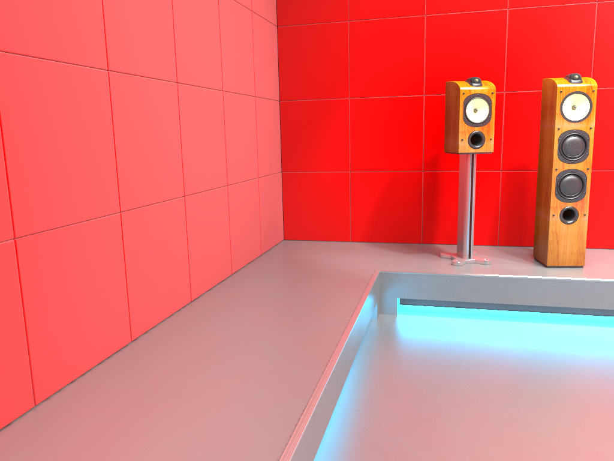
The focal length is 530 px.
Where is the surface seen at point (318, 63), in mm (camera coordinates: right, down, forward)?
(80, -1143, 3640)

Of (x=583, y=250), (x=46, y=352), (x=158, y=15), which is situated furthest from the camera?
(x=583, y=250)

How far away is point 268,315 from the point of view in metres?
2.30

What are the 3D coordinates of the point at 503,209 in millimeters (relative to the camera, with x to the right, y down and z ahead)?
(1296, -140, 3510)

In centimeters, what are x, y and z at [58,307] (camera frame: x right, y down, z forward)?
(-77, 24, 164)

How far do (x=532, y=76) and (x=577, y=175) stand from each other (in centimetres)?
81

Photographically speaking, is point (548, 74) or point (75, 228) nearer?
point (75, 228)

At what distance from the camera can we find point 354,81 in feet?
11.8

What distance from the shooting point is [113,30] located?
1878 mm

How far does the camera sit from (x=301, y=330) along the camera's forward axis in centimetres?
211

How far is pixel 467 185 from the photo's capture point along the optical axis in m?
3.05

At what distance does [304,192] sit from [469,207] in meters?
1.23

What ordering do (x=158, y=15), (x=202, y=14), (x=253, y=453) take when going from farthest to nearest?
1. (x=202, y=14)
2. (x=158, y=15)
3. (x=253, y=453)

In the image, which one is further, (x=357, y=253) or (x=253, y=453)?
(x=357, y=253)

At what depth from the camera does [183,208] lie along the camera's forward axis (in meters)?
2.41

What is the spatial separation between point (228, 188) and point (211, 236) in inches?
12.7

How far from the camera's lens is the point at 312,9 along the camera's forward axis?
11.8 ft

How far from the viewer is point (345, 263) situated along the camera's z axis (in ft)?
10.4

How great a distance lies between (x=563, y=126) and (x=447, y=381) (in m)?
1.55

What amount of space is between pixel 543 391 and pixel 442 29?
2.33 metres

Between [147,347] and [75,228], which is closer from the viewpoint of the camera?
[75,228]

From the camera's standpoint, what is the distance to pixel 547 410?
195 centimetres

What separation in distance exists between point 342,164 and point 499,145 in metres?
1.04
